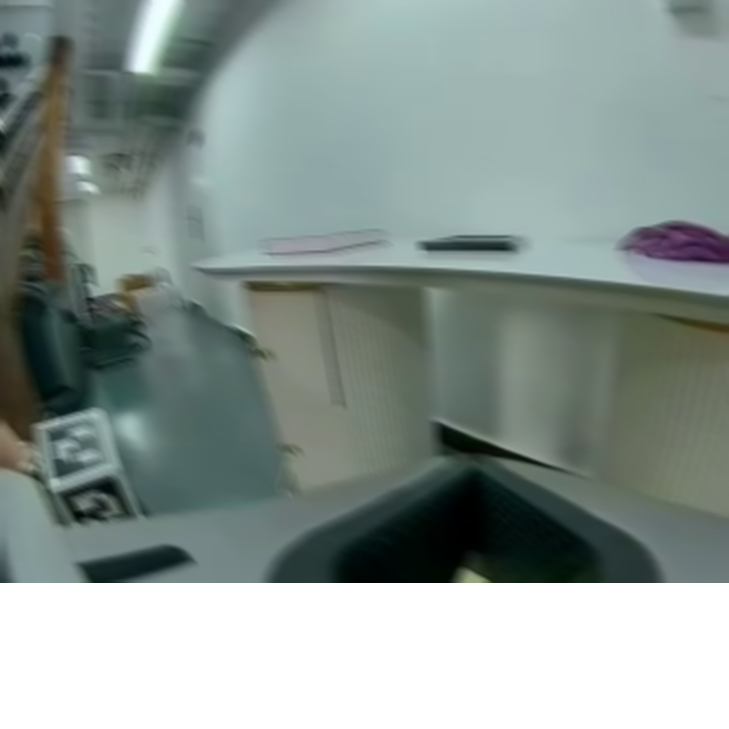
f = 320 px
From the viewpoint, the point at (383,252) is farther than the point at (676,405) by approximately 33.7cm.
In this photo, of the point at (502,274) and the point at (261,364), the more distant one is the point at (261,364).
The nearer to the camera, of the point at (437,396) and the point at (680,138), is the point at (680,138).
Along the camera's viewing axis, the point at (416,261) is 39.5cm out.
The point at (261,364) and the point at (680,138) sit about 96.1cm from each other.
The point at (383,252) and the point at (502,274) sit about 29.2cm from each other.
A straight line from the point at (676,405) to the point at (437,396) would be 93.1cm long.
